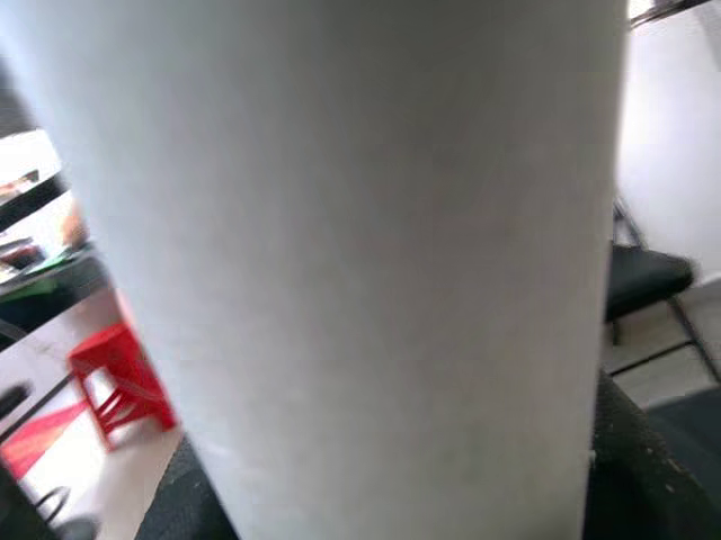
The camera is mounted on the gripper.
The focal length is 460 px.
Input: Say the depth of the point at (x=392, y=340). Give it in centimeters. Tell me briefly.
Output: 5.4 cm or so.
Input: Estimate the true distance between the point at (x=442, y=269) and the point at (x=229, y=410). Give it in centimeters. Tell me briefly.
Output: Around 3.5 cm, point to point.
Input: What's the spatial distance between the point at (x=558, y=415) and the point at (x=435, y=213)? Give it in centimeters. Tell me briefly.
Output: Around 3.5 cm.
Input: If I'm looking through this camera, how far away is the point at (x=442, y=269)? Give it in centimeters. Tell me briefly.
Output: Approximately 5.0 cm.
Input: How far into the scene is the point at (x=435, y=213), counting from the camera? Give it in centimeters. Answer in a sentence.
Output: It's roughly 4.9 cm from the lens.
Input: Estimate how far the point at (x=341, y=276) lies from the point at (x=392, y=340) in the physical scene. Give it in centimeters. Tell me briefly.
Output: 1.0 cm or so.
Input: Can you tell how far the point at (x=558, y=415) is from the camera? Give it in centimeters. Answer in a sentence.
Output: Its depth is about 6.2 cm.
